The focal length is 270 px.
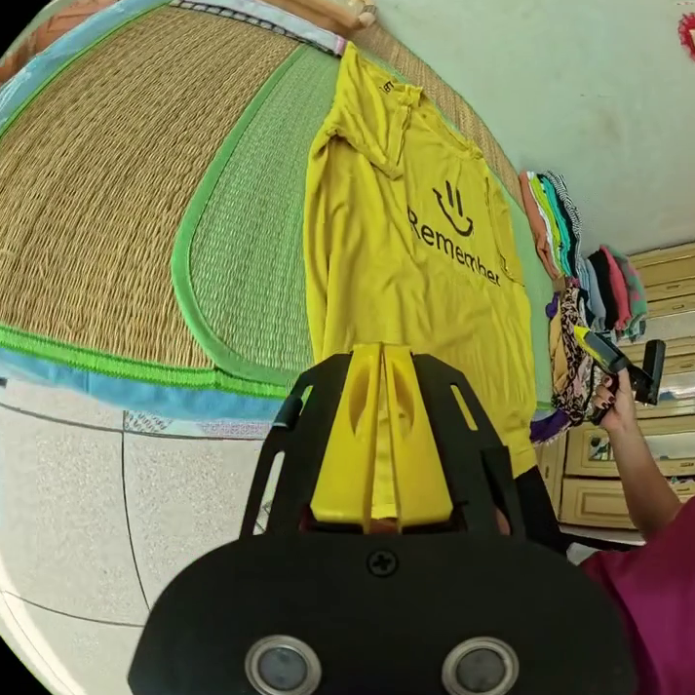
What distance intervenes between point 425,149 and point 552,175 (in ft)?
3.103

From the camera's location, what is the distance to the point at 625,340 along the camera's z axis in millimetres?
1351

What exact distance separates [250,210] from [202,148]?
0.323 feet

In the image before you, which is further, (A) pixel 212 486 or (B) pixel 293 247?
(A) pixel 212 486

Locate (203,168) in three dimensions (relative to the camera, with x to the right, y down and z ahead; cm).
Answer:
(-16.0, -19.0, 23.8)

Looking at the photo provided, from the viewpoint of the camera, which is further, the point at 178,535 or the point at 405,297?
the point at 178,535

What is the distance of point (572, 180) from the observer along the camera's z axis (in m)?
0.964

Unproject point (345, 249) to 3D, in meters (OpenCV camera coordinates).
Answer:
(-0.004, -0.121, 0.326)

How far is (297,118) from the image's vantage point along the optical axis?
12.51 inches

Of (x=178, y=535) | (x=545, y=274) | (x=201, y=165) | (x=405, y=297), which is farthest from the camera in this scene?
(x=545, y=274)

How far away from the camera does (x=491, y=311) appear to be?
0.556 meters

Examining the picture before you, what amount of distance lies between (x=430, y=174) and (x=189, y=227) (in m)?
0.488

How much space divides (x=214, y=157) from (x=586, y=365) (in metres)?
1.344

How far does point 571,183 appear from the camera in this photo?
0.984 meters

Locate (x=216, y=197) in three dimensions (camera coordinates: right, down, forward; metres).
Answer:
(-0.140, -0.155, 0.247)

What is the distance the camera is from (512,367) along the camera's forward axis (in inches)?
22.25

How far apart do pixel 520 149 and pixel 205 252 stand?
142.7cm

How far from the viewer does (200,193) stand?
0.237 meters

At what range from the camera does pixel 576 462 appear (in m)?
1.423

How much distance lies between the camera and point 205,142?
0.239 metres

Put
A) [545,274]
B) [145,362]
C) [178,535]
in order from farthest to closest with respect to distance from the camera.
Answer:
[545,274]
[178,535]
[145,362]

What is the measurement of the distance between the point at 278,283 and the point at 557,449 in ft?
7.312

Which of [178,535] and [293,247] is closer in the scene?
[293,247]
